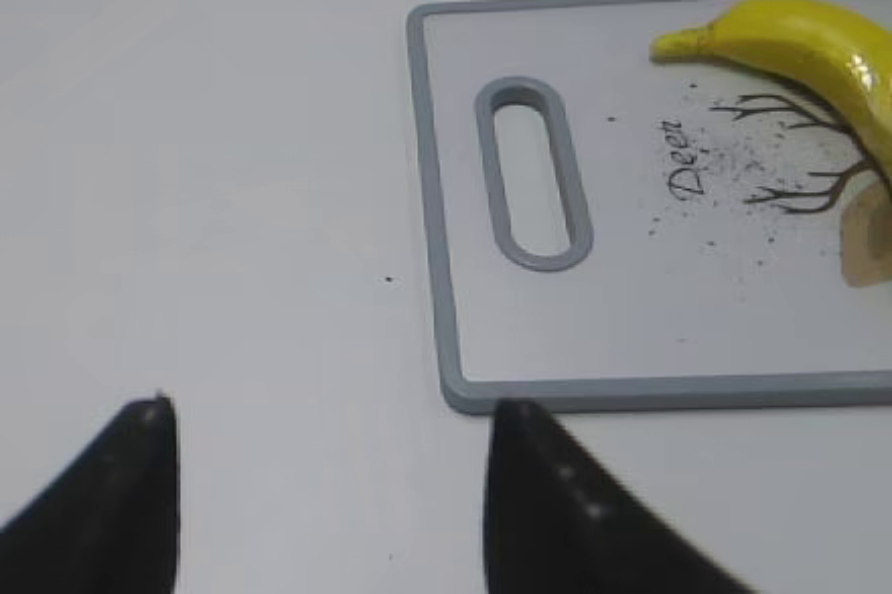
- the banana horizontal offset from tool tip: right 21.4 cm
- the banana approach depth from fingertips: 32.7 cm
